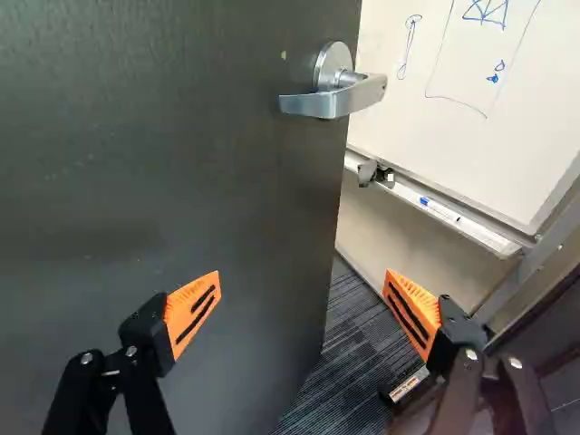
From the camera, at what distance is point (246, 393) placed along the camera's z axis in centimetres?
44.7

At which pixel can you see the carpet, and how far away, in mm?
(340, 363), 947 mm

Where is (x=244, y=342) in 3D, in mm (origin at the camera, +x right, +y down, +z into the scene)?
(-89, 193, 361)

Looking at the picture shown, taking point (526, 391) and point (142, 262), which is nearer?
point (526, 391)

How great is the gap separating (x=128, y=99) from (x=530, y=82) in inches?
25.86

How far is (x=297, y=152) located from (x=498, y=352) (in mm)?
424

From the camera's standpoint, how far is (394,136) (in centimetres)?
71.4

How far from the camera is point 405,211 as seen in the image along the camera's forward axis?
0.96 m

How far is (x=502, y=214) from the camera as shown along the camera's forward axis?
0.52 metres

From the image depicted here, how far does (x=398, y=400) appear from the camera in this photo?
2.482 ft

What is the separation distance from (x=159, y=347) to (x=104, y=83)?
0.15 metres

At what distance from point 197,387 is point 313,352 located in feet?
2.02

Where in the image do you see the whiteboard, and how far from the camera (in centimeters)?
(517,136), 44.9 centimeters

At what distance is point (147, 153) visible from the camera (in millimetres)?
147

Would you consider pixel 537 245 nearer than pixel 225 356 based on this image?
No

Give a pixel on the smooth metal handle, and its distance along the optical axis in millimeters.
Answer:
(334, 101), 203 millimeters

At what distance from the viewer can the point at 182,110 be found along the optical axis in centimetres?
15.5

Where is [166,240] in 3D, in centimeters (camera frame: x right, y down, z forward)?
(-11.1, 1.2, 18.3)

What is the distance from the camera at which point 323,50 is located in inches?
9.89

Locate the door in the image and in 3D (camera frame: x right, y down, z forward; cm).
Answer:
(164, 181), at (-10.1, -3.4, 16.3)

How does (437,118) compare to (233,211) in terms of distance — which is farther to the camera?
(437,118)
